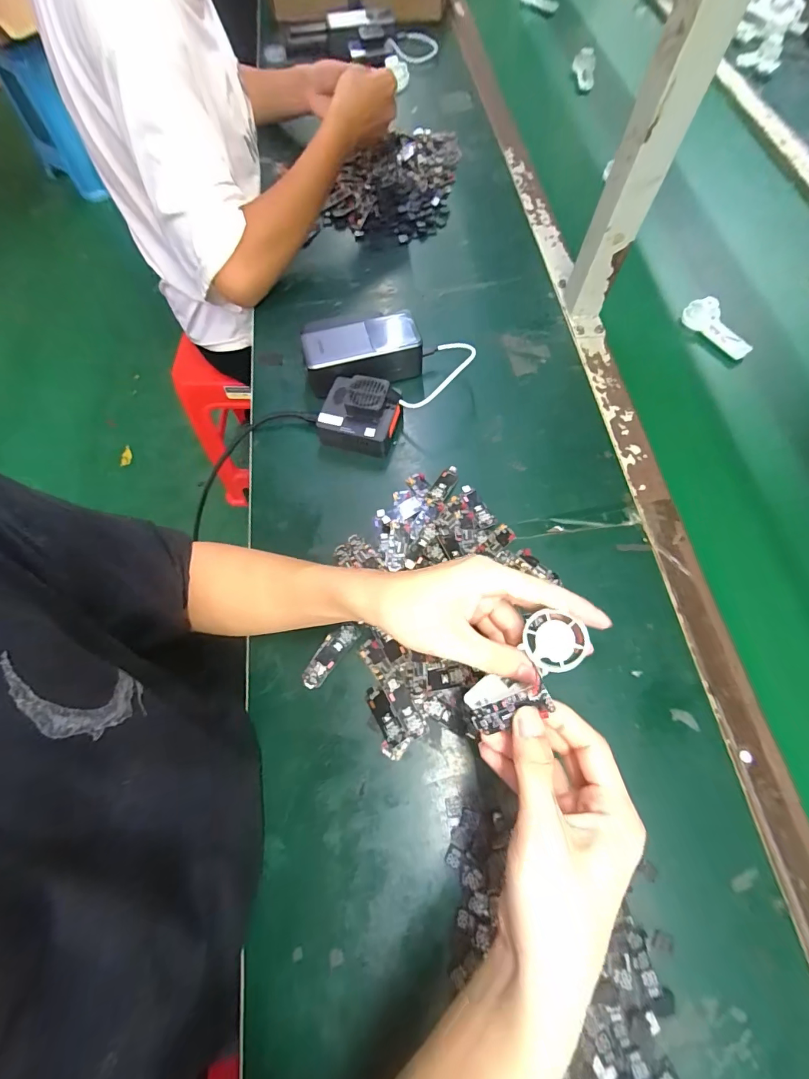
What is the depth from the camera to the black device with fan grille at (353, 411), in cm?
46.6
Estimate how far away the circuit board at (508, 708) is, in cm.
26.1
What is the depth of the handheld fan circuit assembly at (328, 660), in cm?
38.7
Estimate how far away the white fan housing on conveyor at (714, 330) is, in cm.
52.2
